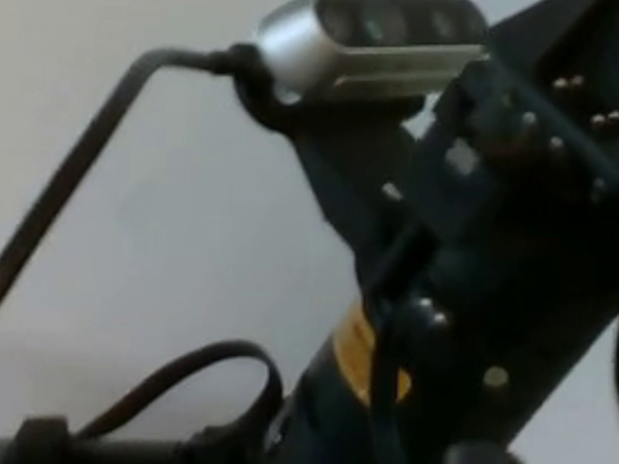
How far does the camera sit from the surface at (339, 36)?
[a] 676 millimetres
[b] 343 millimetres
[b]
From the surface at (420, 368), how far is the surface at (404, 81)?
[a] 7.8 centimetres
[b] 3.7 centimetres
[a]
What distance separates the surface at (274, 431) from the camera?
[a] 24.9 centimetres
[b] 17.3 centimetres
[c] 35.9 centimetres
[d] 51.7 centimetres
[c]
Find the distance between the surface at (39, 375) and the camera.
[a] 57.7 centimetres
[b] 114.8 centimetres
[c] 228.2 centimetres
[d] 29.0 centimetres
[b]
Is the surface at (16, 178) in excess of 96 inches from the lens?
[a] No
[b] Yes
[a]
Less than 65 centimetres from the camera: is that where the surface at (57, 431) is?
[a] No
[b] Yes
[b]
